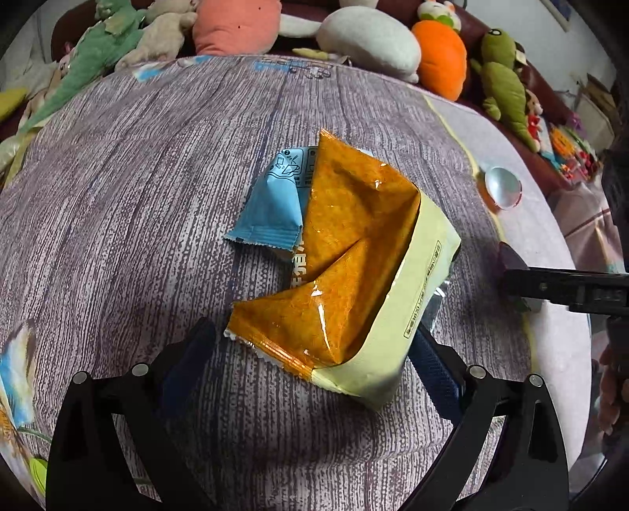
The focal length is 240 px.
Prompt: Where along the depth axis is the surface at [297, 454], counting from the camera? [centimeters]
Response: 8.6 cm.

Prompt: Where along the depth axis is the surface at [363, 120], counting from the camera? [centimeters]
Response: 23.7 cm.

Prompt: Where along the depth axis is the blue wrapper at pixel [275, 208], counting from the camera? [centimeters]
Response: 10.7 cm.

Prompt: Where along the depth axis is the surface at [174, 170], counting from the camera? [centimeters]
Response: 16.2 cm.

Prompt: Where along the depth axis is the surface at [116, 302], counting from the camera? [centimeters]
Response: 10.9 cm.

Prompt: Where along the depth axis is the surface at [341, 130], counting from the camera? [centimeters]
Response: 21.8 cm.

